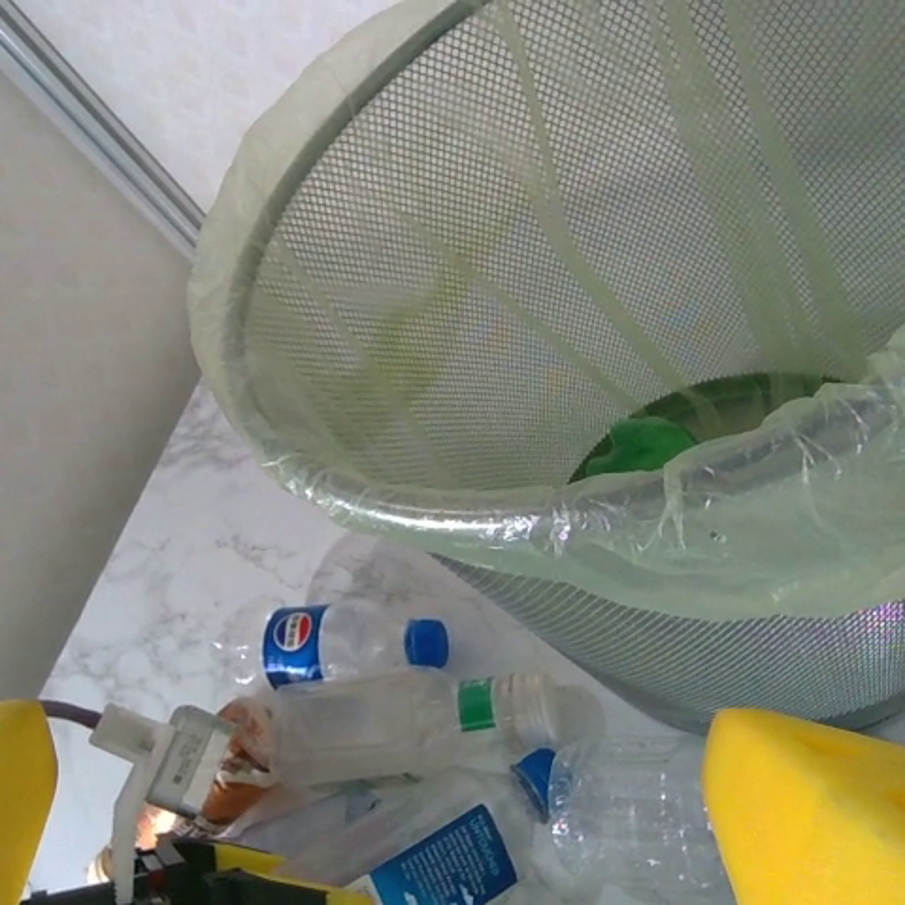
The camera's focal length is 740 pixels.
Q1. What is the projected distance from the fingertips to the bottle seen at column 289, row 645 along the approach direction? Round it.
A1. Approximately 31 centimetres.

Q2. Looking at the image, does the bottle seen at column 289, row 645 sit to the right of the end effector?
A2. no

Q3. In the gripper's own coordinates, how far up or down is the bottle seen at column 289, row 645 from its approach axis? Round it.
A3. 23 centimetres down.

